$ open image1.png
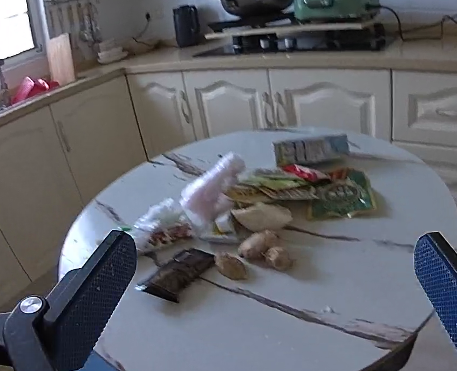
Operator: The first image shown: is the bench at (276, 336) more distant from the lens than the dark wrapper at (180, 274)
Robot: Nope
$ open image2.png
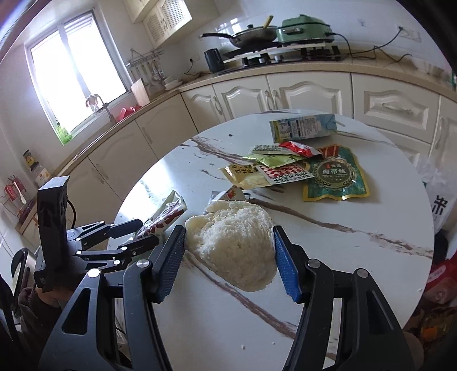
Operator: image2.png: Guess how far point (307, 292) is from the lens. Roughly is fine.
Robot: Approx. 60 millimeters
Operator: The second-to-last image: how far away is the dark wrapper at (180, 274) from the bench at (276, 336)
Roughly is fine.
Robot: Approx. 130 millimeters
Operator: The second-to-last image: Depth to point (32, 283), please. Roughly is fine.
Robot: Approx. 1333 millimeters
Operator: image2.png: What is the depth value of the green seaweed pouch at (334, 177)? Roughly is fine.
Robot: Approx. 212 millimeters
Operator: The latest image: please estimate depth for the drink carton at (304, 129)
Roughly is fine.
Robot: Approx. 274 millimeters
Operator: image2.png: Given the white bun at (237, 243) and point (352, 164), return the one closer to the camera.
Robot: The white bun at (237, 243)
